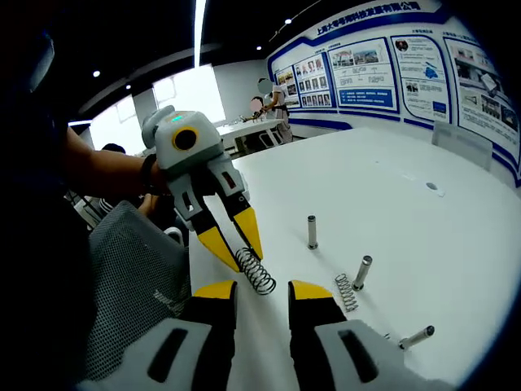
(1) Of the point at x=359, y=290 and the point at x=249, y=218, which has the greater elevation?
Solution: The point at x=249, y=218.
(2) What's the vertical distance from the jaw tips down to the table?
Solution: Approx. 9.2 centimeters.
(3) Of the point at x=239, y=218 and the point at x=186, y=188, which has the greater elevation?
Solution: The point at x=186, y=188.
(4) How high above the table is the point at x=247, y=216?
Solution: Approx. 11.9 centimeters.
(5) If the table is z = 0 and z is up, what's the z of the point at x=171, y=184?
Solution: Approx. 15.6 centimeters.
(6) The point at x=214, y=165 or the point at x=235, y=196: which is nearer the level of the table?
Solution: The point at x=235, y=196.
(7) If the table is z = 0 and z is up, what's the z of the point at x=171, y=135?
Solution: Approx. 20.8 centimeters.
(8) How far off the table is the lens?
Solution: Approx. 20.9 centimeters.
